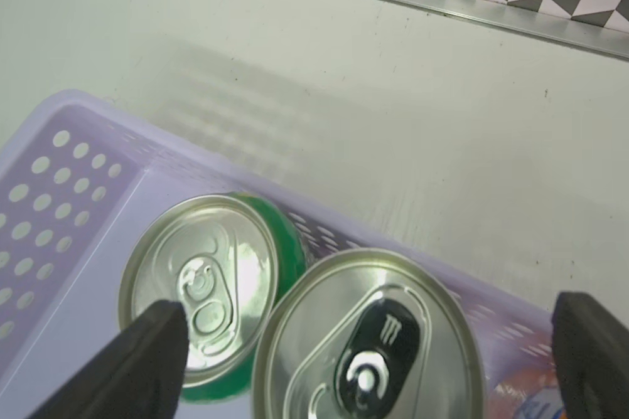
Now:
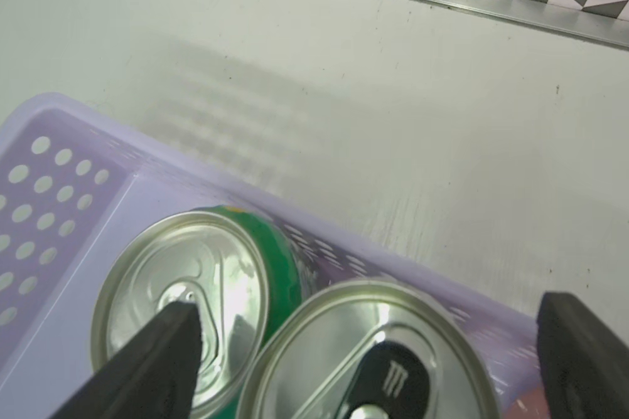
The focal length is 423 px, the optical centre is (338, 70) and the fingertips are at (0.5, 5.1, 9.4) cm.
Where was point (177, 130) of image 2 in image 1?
[186, 128]
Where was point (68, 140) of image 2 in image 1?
[86, 135]
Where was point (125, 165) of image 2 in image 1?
[137, 160]
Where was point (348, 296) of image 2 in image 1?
[350, 262]
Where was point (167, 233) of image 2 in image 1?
[187, 213]
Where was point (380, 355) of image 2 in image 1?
[377, 310]
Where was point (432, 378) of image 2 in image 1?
[422, 330]
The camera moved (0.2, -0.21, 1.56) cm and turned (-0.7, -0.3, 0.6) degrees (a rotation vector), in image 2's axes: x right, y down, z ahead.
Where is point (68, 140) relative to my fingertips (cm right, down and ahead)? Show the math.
In image 1: (86, 135)
Lens distortion: small
Without the rotation = (86, 135) rotated by (0.7, 0.3, -0.6) degrees = (90, 132)
Parallax in x = 90 - 68 = 22 px
Pixels from centre = 90 - 338 = -248 px
Depth = (focal length · move right - pixels from centre · move ahead) / parallax = (423 · 0.2 - (-248) · 1.56) / 22 = (84.6 - (-386.88)) / 22 = 471.48 / 22 = 21.4 cm
Right of the camera ≈ -13.8 cm
Down from the camera ≈ 3.4 cm
Offset = (right, down, depth) - fingertips = (-13.8, 3.4, 21.4) - (0.5, 5.1, 9.4) = (-14.3, -1.7, 12.0) cm
Between the fingers? no
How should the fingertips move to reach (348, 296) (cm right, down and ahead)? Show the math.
In image 1: (350, 262)
Lens distortion: small
Without the rotation = (350, 262) rotated by (0.7, 0.3, -0.6) degrees = (354, 256)
Parallax in y = 256 - 296 = -40 px
Pixels from centre = 256 - 70 = 186 px
Depth = (focal length · move down - pixels from centre · move ahead) / parallax = (423 · (-0.21) - 186 · 1.56) / (-40) = (-88.83 - 290.16) / (-40) = -378.99 / (-40) = 9.5 cm
Right of the camera ≈ 0.2 cm
Down from the camera ≈ 4.7 cm
Offset = (right, down, depth) - fingertips = (0.2, 4.7, 9.5) - (0.5, 5.1, 9.4) = (-0.3, -0.4, 0.1) cm
Between the fingers? yes
